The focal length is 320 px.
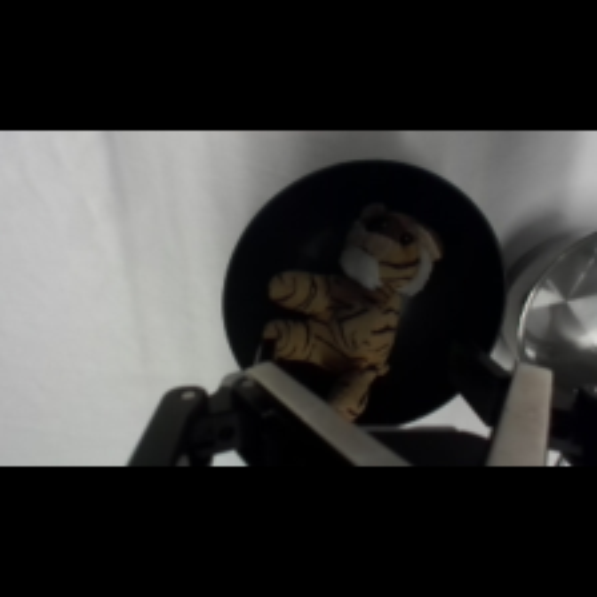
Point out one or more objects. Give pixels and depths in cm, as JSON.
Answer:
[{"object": "round matte black shallow bowl", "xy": [459, 219], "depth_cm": 19.7}, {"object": "shiny silver metal bowl", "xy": [566, 313], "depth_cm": 25.8}, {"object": "small orange-brown striped plush tiger", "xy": [350, 315], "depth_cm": 20.9}]

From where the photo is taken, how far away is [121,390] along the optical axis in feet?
0.97

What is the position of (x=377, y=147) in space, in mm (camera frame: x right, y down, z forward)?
(56, -112, 234)

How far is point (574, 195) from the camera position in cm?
24.0

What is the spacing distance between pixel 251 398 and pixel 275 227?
13.7cm

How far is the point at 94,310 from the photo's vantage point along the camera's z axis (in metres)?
0.28

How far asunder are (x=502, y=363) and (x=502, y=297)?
10.7 cm

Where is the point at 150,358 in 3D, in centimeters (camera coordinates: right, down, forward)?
(-13.2, 5.0, 28.6)

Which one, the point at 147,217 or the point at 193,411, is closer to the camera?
the point at 193,411

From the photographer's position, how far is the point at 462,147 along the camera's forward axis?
0.23 meters

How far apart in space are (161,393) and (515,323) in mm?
293

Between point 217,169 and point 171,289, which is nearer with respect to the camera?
point 217,169

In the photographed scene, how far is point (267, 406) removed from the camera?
0.10 meters

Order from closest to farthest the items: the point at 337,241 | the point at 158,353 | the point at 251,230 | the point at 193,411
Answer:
the point at 193,411
the point at 251,230
the point at 337,241
the point at 158,353

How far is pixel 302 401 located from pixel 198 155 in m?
0.21

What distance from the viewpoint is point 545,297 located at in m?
0.26

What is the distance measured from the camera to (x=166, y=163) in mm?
240

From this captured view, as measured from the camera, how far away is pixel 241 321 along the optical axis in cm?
21.7
